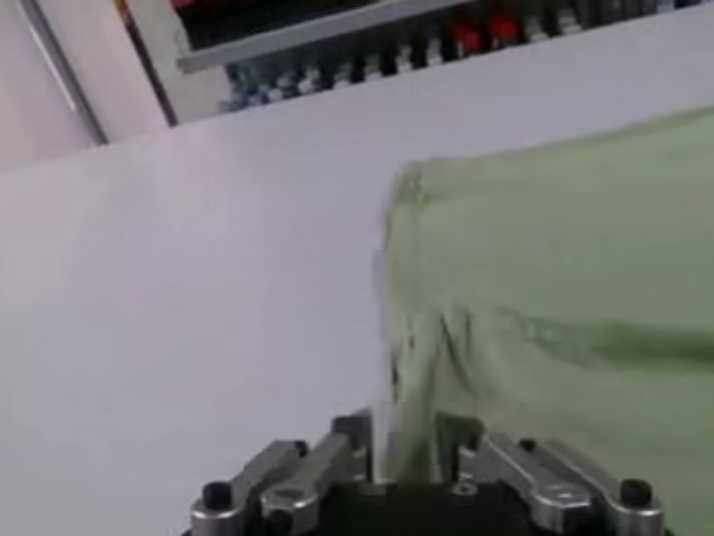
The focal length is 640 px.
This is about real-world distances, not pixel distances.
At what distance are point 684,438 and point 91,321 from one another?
1.273 ft

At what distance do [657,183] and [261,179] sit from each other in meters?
0.328

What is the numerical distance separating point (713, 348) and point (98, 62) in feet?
7.032

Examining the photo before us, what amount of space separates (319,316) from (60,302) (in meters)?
0.233

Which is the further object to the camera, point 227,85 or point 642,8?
point 227,85

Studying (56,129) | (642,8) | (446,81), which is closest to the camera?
(446,81)

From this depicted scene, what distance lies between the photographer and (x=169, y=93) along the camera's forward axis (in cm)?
196.6

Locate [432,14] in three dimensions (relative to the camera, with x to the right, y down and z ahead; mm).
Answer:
(176, -587, 1470)

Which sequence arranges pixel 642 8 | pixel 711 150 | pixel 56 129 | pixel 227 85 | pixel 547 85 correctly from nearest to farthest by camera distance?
1. pixel 711 150
2. pixel 547 85
3. pixel 642 8
4. pixel 227 85
5. pixel 56 129

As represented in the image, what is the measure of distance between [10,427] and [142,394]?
0.286ft

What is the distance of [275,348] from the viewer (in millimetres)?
377

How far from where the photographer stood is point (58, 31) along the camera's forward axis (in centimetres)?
201.2

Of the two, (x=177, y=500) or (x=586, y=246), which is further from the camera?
(x=586, y=246)

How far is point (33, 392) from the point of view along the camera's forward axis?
1.340 feet

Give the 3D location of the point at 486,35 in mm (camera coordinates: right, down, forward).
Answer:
(282, -505, 1376)

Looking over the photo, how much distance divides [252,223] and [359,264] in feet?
0.414

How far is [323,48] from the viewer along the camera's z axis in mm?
1569

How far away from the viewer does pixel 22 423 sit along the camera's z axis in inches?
15.21

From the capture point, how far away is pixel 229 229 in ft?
1.682

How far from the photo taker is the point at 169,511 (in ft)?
0.986

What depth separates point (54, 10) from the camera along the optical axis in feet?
6.482

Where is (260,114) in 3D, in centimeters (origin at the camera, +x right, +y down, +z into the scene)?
(-10.8, -17.0, 70.8)

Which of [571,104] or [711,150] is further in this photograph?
[571,104]
